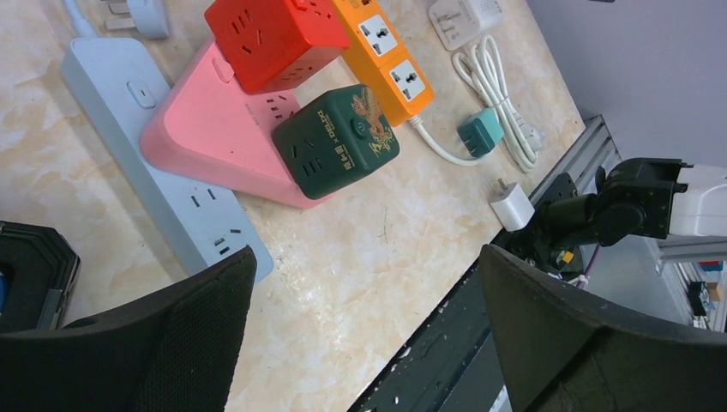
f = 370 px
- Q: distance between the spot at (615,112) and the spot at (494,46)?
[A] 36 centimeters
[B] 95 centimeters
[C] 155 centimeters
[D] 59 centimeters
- A
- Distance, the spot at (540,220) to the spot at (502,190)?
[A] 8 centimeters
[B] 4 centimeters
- A
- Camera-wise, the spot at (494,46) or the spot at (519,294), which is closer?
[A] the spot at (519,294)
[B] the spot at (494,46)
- A
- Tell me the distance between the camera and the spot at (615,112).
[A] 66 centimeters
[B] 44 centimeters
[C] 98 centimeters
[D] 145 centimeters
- A
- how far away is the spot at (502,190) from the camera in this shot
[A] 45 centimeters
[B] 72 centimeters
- A
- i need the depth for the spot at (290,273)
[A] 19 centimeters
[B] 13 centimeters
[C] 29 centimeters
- C
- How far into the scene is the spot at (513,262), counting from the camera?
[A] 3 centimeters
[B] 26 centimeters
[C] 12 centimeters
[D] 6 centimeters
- C
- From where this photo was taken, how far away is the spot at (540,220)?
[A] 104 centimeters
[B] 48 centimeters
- B
